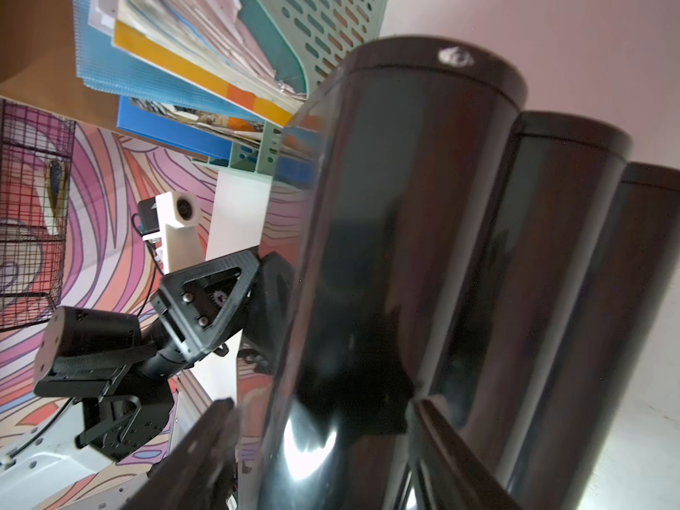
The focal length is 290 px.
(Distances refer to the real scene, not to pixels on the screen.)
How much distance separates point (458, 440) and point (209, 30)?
12.70 inches

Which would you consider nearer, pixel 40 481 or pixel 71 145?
pixel 40 481

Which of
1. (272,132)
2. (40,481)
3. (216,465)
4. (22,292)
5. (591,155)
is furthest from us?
(22,292)

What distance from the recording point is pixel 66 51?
32.7 cm

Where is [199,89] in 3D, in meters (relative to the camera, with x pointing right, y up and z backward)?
(-0.168, 0.185, -0.334)

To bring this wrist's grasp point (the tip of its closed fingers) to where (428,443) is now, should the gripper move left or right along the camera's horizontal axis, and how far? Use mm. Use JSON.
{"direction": "right", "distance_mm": 28}

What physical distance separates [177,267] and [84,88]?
284mm

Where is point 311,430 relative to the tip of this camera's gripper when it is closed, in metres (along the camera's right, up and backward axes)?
(-0.006, -0.006, -0.003)

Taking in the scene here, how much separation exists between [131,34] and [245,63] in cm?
9.6

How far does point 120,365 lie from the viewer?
254 millimetres

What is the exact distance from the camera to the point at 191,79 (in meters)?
0.267

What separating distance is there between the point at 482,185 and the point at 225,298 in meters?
0.209

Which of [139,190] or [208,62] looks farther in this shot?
[139,190]

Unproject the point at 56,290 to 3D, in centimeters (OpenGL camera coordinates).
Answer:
(-54.9, -6.5, -52.7)

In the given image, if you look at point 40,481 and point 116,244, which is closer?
point 40,481

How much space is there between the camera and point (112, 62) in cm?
29.3

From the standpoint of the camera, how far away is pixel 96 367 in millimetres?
241

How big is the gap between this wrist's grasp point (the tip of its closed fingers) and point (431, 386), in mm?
36

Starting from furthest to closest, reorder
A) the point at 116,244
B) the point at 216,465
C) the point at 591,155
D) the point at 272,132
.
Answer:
the point at 116,244
the point at 272,132
the point at 591,155
the point at 216,465

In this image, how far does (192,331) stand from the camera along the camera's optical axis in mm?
224

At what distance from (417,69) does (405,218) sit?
40mm

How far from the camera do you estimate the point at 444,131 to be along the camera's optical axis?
0.276 ft

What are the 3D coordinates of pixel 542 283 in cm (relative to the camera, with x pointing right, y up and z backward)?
(7.4, -1.0, -10.8)

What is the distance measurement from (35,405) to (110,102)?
0.570 metres

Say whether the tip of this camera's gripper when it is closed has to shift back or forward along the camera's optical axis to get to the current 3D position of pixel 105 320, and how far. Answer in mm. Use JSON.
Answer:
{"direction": "forward", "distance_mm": 164}

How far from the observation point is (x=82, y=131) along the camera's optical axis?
0.518m

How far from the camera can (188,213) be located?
28.6cm
